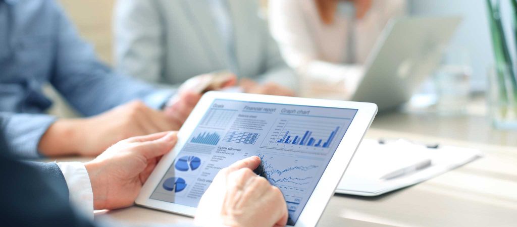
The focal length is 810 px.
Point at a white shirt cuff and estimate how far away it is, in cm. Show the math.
Pixel: (79, 187)
Edge pixels: (69, 162), (92, 220)
Size in the image = √((92 - 69)² + (220 - 162)²) = 62 px
Physical size ≈ 6.3 cm
Depth = focal length × physical size / size in the image = 810 × 6.3 / 62 = 82.3 cm
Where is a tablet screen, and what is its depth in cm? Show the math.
Pixel: (263, 138)
Edge pixels: (169, 167), (346, 131)
Size in the image = √((346 - 169)² + (167 - 131)²) = 181 px
Physical size ≈ 18.8 cm
Depth = focal length × physical size / size in the image = 810 × 18.8 / 181 = 84.1 cm
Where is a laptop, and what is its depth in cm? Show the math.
Pixel: (404, 59)
Edge pixels: (363, 101), (448, 16)
Size in the image = √((448 - 363)² + (101 - 16)²) = 120 px
Physical size ≈ 21.2 cm
Depth = focal length × physical size / size in the image = 810 × 21.2 / 120 = 143.1 cm
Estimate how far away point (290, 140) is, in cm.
82.7
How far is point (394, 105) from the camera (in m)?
1.560
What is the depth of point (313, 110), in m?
0.839
